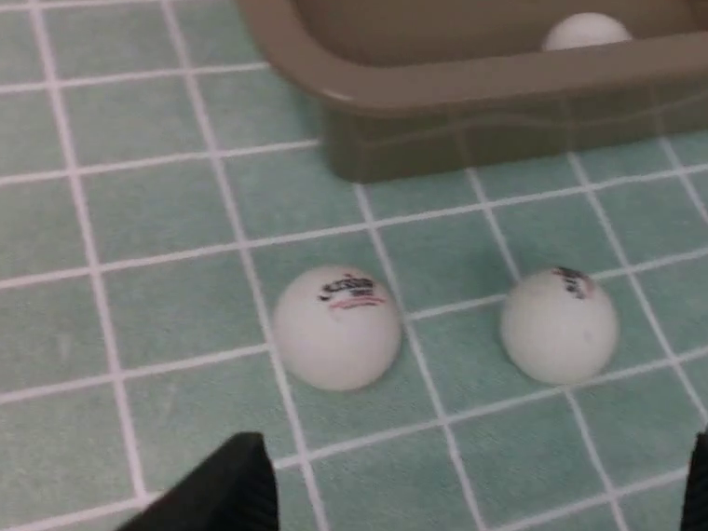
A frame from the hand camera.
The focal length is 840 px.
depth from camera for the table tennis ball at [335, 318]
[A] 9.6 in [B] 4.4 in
[A] 9.6 in

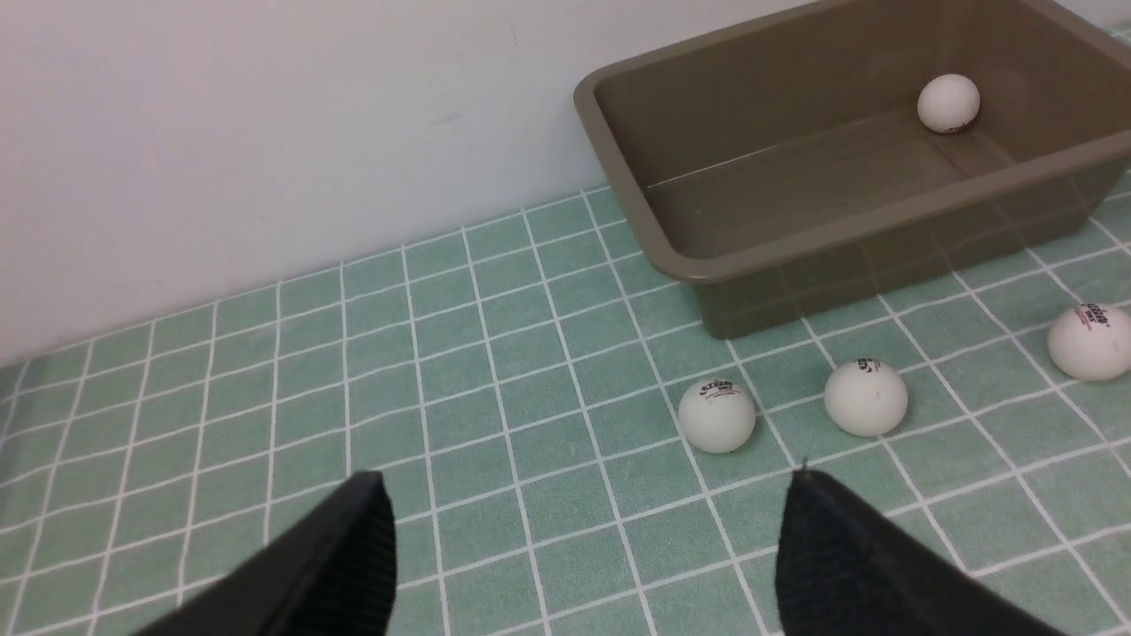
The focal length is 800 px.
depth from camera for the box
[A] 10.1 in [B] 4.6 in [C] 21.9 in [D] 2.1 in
[C] 21.9 in

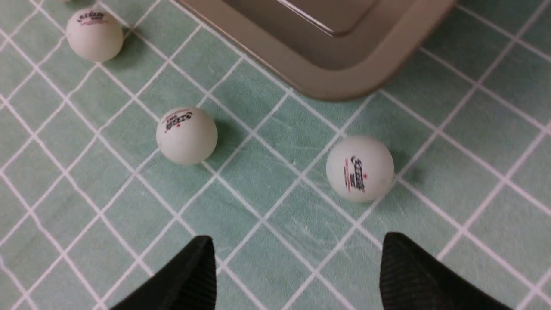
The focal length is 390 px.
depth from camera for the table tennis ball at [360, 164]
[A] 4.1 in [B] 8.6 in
[B] 8.6 in

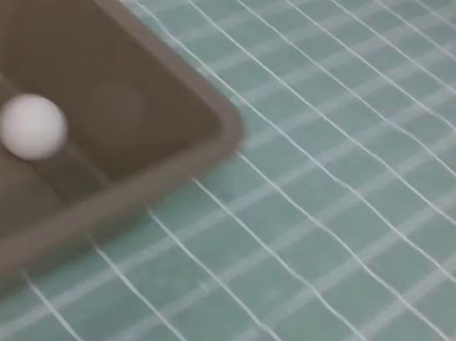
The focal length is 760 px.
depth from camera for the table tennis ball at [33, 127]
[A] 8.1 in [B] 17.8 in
[B] 17.8 in

